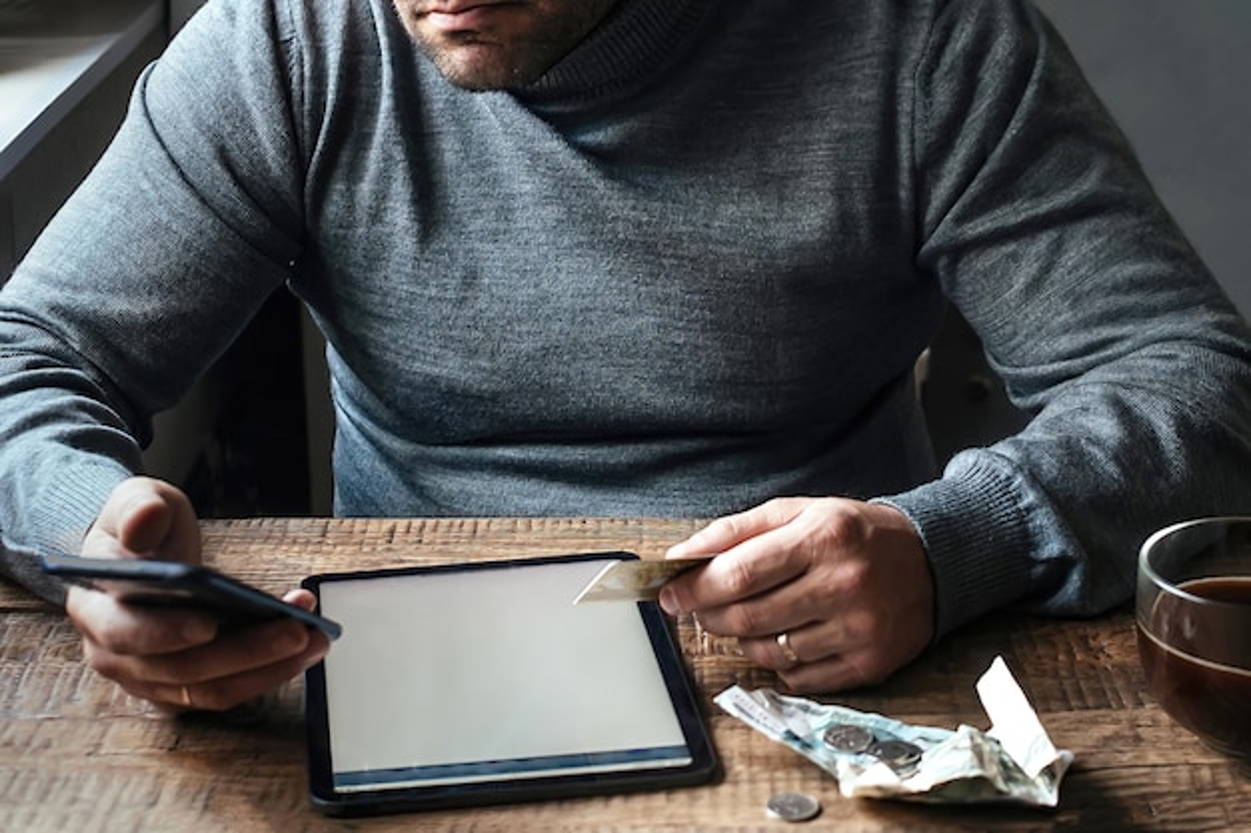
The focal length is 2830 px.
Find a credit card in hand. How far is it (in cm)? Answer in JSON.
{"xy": [636, 578], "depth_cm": 137.4}
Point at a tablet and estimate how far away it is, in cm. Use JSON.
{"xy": [496, 690], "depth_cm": 136.9}
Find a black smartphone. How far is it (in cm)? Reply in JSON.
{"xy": [182, 588], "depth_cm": 125.6}
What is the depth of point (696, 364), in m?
1.721
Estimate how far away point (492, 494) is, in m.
1.781
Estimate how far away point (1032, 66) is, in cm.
171.1
